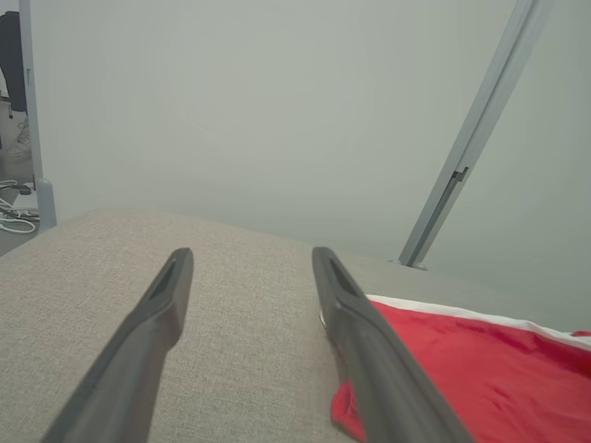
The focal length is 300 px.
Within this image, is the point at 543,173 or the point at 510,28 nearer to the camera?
the point at 510,28

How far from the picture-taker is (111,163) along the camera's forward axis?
705mm

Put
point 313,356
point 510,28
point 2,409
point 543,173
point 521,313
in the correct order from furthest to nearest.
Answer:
point 543,173
point 510,28
point 521,313
point 313,356
point 2,409

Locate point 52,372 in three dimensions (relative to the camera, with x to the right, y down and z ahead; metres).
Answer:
(-0.170, 0.106, 0.183)

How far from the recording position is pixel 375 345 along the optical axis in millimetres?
69

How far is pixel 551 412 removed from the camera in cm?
25.1

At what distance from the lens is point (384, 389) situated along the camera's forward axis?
0.062m

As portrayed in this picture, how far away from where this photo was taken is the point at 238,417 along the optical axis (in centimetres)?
19.3

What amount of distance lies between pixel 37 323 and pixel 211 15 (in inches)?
24.94

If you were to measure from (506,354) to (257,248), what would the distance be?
0.970 feet

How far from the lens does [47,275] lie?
0.268 metres

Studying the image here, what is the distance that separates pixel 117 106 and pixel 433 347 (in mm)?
757

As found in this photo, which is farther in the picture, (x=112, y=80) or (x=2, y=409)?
(x=112, y=80)

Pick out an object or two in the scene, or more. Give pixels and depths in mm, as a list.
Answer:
- garment (479, 370): 276 mm

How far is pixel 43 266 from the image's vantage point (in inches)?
11.02

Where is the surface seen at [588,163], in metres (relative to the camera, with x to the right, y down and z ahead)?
(0.653, -0.129, 0.725)

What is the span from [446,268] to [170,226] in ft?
2.351

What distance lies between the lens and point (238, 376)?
0.220 metres
